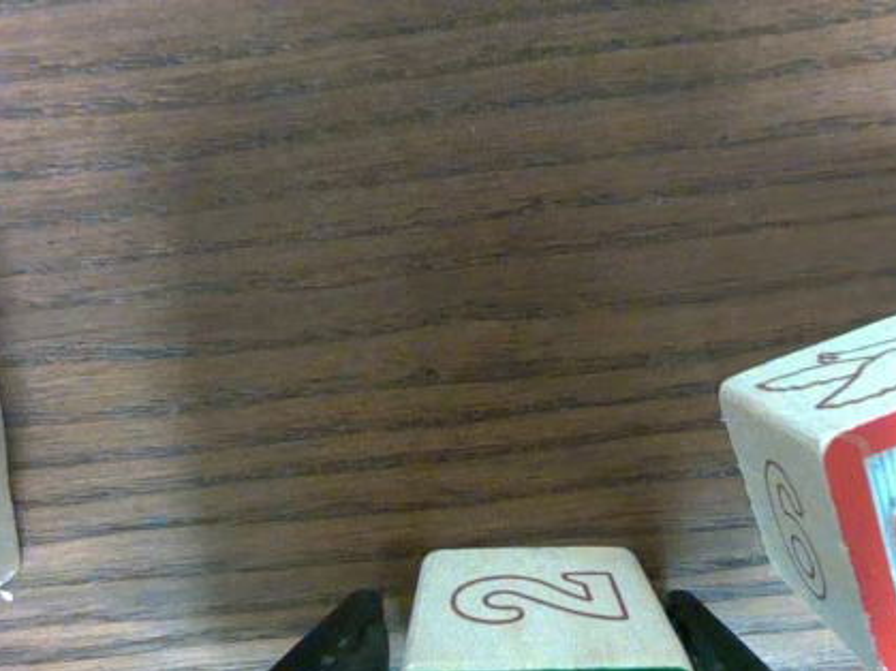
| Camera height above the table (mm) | 90 |
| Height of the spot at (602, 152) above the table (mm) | 0 |
